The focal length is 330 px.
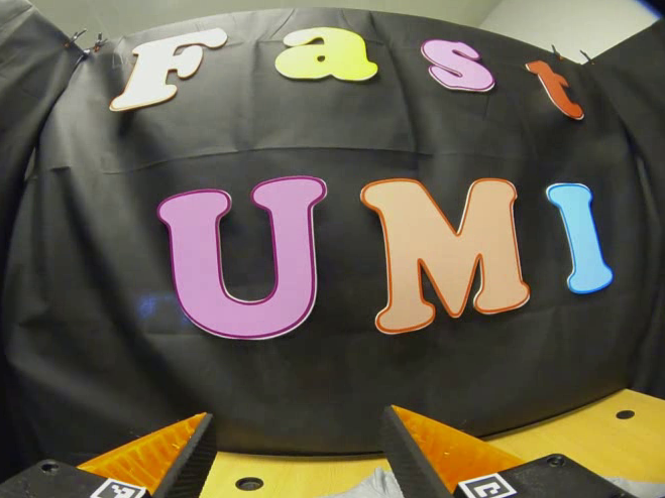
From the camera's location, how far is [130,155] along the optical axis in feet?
1.938

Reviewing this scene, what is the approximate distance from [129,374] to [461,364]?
0.666 meters

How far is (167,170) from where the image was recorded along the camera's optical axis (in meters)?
0.591

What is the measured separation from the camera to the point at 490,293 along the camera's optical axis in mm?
567

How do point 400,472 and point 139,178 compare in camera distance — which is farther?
point 139,178

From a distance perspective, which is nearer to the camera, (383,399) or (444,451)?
(444,451)

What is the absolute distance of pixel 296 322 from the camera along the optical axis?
55.8 centimetres

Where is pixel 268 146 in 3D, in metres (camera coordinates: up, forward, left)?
(0.238, 0.619, 0.124)

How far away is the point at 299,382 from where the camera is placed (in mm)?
551

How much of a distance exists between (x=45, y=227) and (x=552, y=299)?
1.099 metres

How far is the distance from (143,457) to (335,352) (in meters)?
0.505

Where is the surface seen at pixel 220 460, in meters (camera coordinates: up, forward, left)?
(-0.510, 0.518, 0.226)

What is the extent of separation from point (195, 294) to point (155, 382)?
0.762ft

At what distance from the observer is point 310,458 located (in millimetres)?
544

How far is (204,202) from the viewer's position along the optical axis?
0.581 m

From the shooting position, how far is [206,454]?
0.333 feet

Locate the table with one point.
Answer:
(650, 432)

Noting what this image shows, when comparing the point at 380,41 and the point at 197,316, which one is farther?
the point at 380,41
